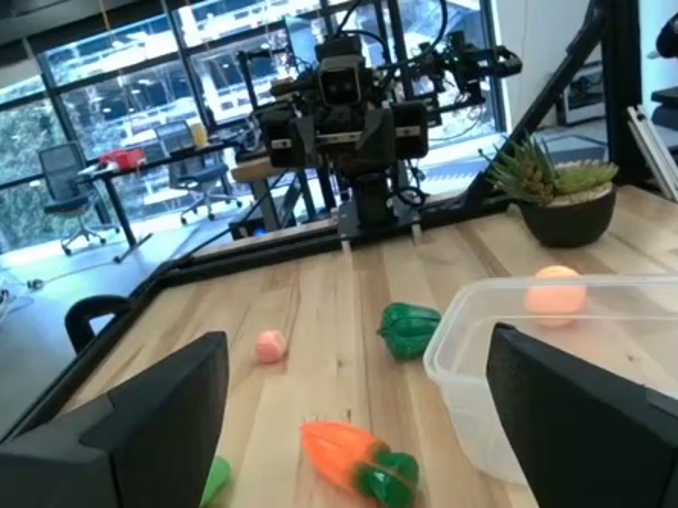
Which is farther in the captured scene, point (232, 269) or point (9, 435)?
point (232, 269)

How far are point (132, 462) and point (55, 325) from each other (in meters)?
3.70

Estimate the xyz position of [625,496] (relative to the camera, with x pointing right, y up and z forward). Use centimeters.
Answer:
(3.8, -3.2, 6.7)

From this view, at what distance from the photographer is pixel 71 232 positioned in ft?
13.32

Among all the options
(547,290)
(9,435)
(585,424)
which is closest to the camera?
(585,424)

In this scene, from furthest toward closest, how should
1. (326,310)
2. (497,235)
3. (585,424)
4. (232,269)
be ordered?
(232,269)
(497,235)
(326,310)
(585,424)

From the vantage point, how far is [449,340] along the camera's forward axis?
309mm

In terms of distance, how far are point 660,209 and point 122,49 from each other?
402.9 cm

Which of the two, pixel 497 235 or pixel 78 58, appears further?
pixel 78 58

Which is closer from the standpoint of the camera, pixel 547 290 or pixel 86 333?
pixel 547 290

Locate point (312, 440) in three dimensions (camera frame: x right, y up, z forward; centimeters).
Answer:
(-1.8, -12.5, 32.8)

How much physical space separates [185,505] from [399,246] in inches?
25.54

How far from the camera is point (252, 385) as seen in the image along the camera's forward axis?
0.46 metres

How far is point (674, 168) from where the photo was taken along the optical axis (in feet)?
2.15

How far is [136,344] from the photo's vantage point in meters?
0.61

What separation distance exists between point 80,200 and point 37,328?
115.2 cm

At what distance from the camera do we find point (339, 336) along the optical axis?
1.672ft

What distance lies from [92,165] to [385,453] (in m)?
4.17

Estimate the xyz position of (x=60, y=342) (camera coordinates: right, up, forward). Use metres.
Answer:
(-1.721, -0.547, 2.927)

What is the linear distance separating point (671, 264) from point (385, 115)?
0.32 meters

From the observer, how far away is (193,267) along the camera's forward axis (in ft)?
2.65

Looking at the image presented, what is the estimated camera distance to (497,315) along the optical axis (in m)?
0.36

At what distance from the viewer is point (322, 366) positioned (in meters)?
0.46
